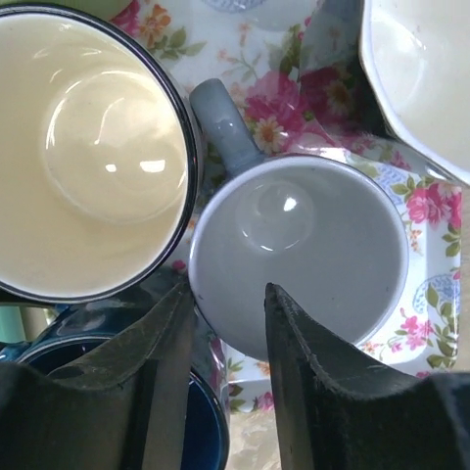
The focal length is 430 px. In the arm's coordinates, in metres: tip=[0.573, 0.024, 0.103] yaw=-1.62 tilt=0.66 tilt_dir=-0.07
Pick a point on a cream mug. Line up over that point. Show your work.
Cream mug: pixel (50, 147)
Where the gripper would land: (227, 316)
Offset right in the picture ≈ -0.084 m
Offset up in the picture ≈ 0.062 m
Picture right, in the arm's axes = (cos(yaw), sin(yaw)) = (cos(-1.62), sin(-1.62)) = (-0.049, -0.999)
Picture up, in the arm's axes = (-sin(yaw), cos(yaw)) = (0.999, -0.049)
Move = offset right * picture right + offset up * picture up = -0.084 * (-0.049, -0.999) + 0.062 * (0.999, -0.049) = (0.066, 0.081) m
Goal = tip + move = (0.573, 0.024) + (0.066, 0.081) = (0.639, 0.105) m
Length of the move = sqrt(0.066^2 + 0.081^2) = 0.104 m
Lined up before the move (within 0.02 m)? 0.104 >= 0.02, so no
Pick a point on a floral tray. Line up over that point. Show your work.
Floral tray: pixel (427, 211)
Where the gripper would land: (227, 316)
Offset right in the picture ≈ 0.104 m
Offset up in the picture ≈ 0.030 m
Picture right, in the arm's axes = (cos(yaw), sin(yaw)) = (cos(-1.62), sin(-1.62)) = (-0.049, -0.999)
Picture up, in the arm's axes = (-sin(yaw), cos(yaw)) = (0.999, -0.049)
Move = offset right * picture right + offset up * picture up = 0.104 * (-0.049, -0.999) + 0.030 * (0.999, -0.049) = (0.025, -0.105) m
Goal = tip + move = (0.573, 0.024) + (0.025, -0.105) = (0.598, -0.081) m
Length of the move = sqrt(0.025^2 + (-0.105)^2) = 0.108 m
Lined up before the move (within 0.02 m)? 0.108 >= 0.02, so no
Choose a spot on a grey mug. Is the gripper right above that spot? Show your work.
Grey mug: pixel (300, 255)
Where the gripper would land: (227, 316)
Offset right in the picture ≈ 0.034 m
Offset up in the picture ≈ 0.012 m
Picture right, in the arm's axes = (cos(yaw), sin(yaw)) = (cos(-1.62), sin(-1.62)) = (-0.049, -0.999)
Picture up, in the arm's axes = (-sin(yaw), cos(yaw)) = (0.999, -0.049)
Move = offset right * picture right + offset up * picture up = 0.034 * (-0.049, -0.999) + 0.012 * (0.999, -0.049) = (0.010, -0.035) m
Goal = tip + move = (0.573, 0.024) + (0.010, -0.035) = (0.583, -0.011) m
Length of the move = sqrt(0.010^2 + (-0.035)^2) = 0.036 m
Lined up (within 0.02 m)? 0.036 >= 0.02, so no
